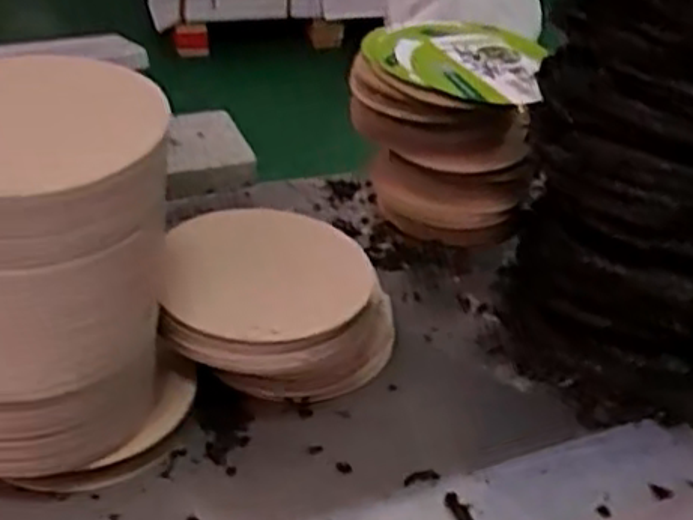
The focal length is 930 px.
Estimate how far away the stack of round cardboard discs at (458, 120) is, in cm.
89.6
